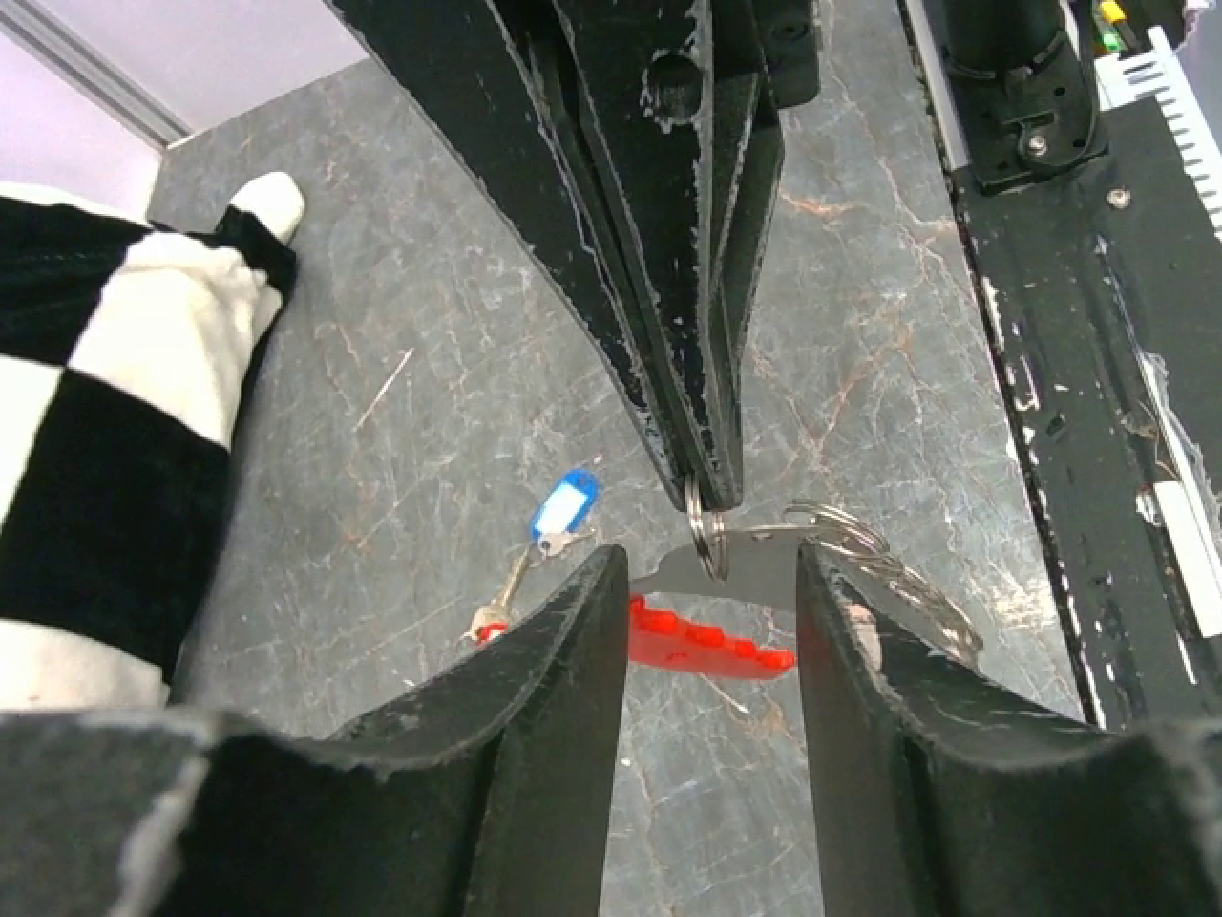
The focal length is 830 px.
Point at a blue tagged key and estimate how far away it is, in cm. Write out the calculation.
Location: (568, 501)
Edges: (538, 541), (592, 477)
Apparent span = sqrt((592 - 538)^2 + (541 - 477)^2) = 84 px
Actual span: about 4.7 cm
Distance = focal length * actual span / apparent span = 830 * 4.7 / 84 = 46.4 cm
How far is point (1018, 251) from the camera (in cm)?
43.8
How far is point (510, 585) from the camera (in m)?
0.47
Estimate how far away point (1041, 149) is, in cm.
44.5
